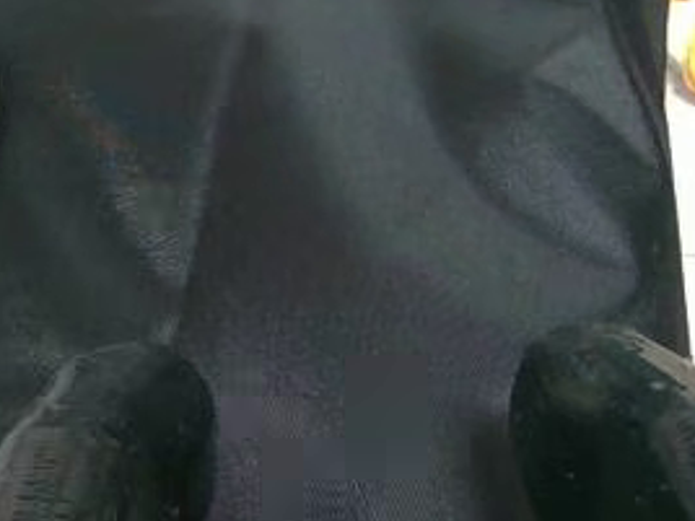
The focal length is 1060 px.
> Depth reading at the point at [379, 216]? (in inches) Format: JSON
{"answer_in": 5.4}
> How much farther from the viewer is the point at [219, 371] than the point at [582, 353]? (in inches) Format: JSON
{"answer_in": 1.2}
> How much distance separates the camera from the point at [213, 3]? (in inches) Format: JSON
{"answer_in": 6.2}
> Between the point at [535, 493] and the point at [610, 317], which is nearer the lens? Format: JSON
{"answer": "point at [535, 493]"}
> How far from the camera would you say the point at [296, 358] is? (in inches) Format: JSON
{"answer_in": 5.1}
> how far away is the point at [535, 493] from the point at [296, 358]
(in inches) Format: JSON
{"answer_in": 1.4}
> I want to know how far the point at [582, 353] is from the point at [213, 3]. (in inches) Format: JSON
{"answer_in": 3.4}
